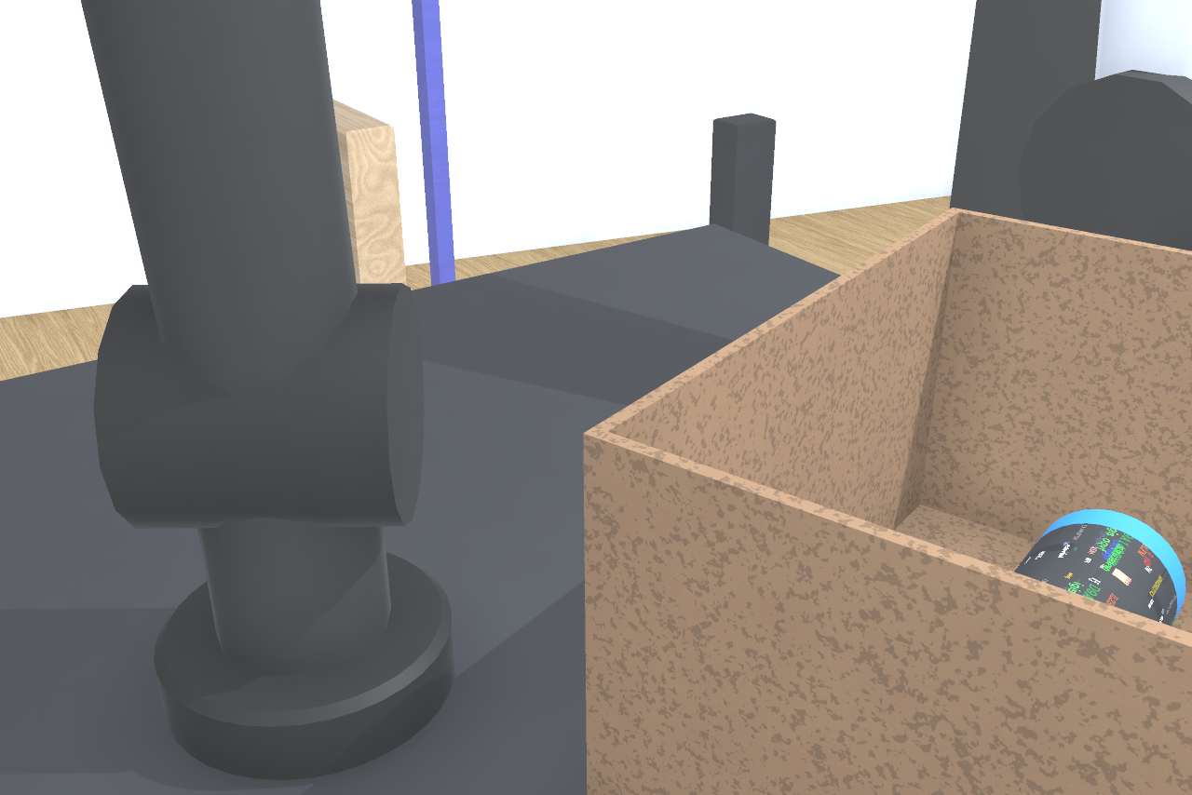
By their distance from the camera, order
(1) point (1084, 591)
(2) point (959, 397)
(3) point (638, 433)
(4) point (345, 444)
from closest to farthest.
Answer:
(3) point (638, 433) < (4) point (345, 444) < (1) point (1084, 591) < (2) point (959, 397)

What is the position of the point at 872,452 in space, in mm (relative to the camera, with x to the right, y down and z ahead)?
(133, 27, 577)

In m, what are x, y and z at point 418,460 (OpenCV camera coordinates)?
(-0.074, 0.026, 0.498)

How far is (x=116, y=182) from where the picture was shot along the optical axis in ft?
8.74

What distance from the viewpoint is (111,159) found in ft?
8.66

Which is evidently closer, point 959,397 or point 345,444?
point 345,444

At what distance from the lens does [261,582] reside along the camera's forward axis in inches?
18.19

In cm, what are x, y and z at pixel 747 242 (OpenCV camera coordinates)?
(13.6, -13.9, 107.2)

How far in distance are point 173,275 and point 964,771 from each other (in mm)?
292

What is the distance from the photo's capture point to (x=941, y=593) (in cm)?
31.7

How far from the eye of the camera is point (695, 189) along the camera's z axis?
3203 mm

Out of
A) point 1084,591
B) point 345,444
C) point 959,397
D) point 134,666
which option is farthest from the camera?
point 959,397

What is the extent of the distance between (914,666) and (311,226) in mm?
239

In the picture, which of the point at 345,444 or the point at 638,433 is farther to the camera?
the point at 345,444

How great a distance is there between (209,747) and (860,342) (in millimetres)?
320

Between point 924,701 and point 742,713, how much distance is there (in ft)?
0.22

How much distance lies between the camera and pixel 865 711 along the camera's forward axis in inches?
13.68

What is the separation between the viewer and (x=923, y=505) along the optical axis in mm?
657

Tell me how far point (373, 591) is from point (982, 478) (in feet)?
1.08

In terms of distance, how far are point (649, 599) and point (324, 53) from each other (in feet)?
0.69

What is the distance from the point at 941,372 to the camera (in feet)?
2.04

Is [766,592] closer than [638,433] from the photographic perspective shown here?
Yes

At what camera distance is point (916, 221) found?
330.2 centimetres
